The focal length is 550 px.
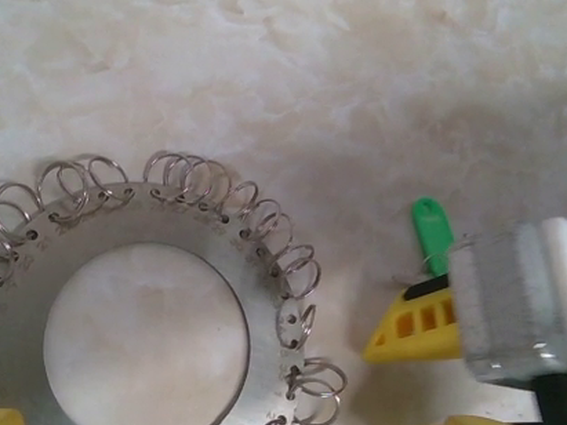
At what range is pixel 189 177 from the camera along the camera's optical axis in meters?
0.25

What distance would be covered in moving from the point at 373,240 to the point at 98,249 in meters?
0.14

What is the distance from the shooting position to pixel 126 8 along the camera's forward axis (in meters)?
0.27

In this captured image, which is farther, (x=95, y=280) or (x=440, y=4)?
(x=440, y=4)

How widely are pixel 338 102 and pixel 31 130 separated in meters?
0.16

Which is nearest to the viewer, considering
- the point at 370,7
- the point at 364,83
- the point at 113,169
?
the point at 113,169

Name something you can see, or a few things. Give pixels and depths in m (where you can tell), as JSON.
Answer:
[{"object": "key", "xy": [428, 233], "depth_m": 0.301}, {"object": "pale table", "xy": [211, 18], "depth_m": 0.287}, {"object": "ring", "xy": [11, 322]}]

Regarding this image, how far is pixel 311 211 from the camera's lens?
0.28 m

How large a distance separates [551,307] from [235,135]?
16.8 cm

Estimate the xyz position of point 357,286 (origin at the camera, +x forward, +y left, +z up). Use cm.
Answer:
(27.4, -3.6, -3.7)

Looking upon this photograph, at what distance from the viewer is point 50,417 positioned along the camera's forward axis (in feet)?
0.62

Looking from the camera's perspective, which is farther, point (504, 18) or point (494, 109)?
point (504, 18)

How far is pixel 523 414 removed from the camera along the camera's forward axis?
0.30 metres

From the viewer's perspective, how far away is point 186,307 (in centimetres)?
22.9

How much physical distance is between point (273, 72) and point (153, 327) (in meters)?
0.15

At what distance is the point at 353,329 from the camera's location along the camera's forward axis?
10.42 inches

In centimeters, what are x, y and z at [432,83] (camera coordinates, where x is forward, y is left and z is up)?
(34.9, -9.1, 7.9)

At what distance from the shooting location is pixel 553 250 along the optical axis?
0.474 feet
